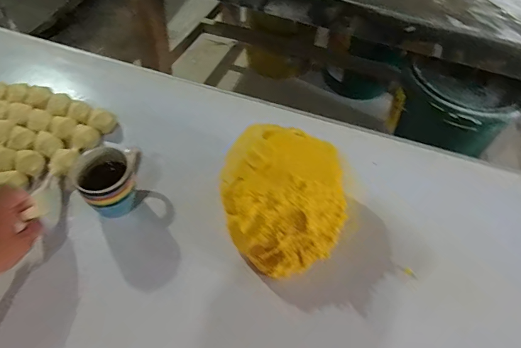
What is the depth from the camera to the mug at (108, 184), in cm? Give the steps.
Edge pixels: (106, 143), (106, 217)
Actual span across the line of sight: about 12.3 cm
Span in the image = 217 - 143 = 74 px
Focal length: about 380 px
Distance = focal length * actual span / span in the image = 380 * 12.3 / 74 = 63.2 cm
